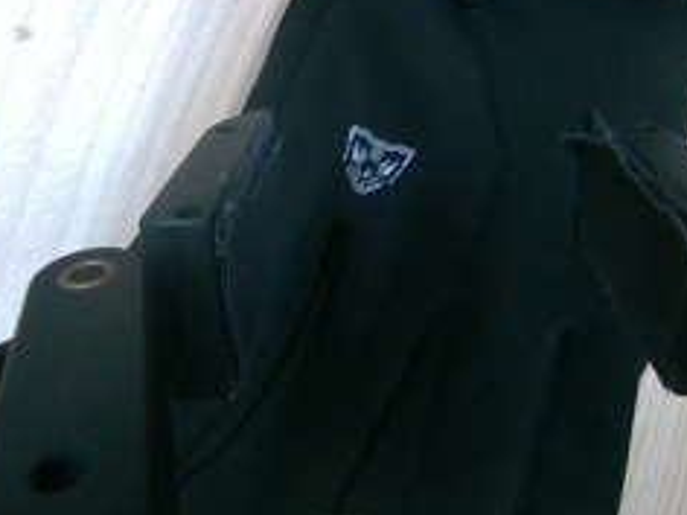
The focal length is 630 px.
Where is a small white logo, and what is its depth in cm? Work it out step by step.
Location: (374, 158)
Edge pixels: (343, 153), (396, 176)
Size in pixels = √((396 − 343)² + (176 − 153)²) = 58 px
Physical size ≈ 1.2 cm
Distance = focal length × physical size ÷ size in pixels = 630 × 1.2 ÷ 58 = 13.0 cm
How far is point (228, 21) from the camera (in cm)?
16.4
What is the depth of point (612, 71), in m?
0.147
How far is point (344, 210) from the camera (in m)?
0.121
